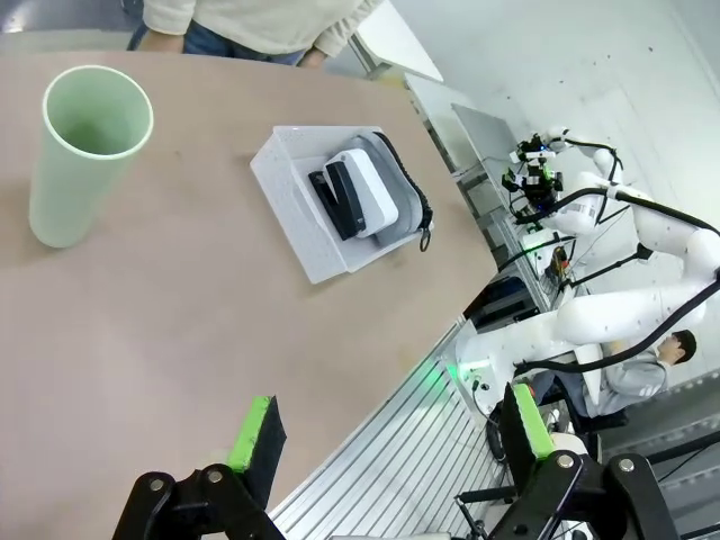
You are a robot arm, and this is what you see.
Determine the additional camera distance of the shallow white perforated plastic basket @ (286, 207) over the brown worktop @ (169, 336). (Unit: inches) Estimated 6.1 in.
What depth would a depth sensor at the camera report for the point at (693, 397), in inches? Roughly 107.7 in.
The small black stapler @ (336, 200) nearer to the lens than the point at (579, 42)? yes
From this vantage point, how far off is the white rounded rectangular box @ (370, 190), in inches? Maybe 24.0 in.
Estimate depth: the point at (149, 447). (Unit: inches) 12.3 in.
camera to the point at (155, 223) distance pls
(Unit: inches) The depth is 15.6 in.
